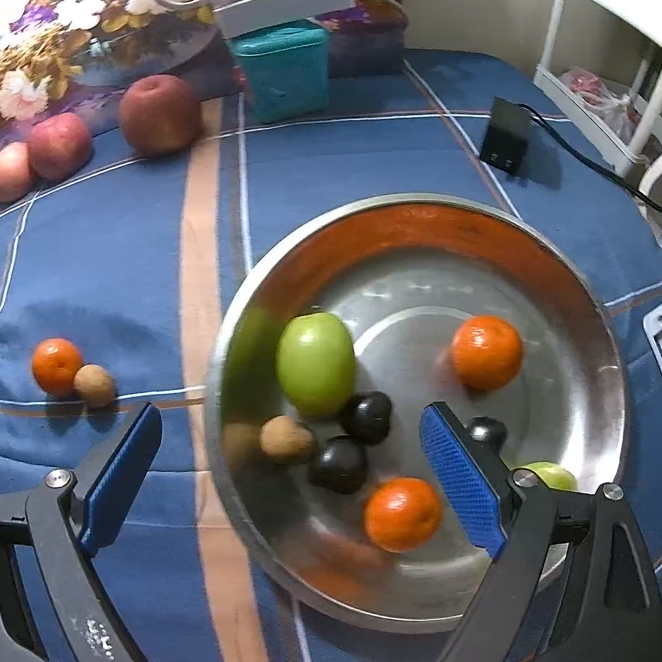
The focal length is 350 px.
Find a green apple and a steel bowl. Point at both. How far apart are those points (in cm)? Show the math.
Green apple: pixel (316, 363), depth ~ 15.8 cm
Steel bowl: pixel (578, 282), depth ~ 16.1 cm
Offset in the image plane ~ 16.9 cm
Depth offset = 16.1 - 15.8 = 0.3 cm
Straight-line distance = sqrt(offset in the image plane**2 + depth offset**2) = sqrt(16.9**2 + 0.3**2) = 16.9 cm
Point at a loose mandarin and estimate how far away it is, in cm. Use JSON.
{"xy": [57, 366], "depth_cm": 18.3}
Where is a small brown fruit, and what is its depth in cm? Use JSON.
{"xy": [94, 386], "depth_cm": 18.2}
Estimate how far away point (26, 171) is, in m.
0.295
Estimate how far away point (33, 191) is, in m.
0.312
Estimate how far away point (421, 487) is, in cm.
13.6
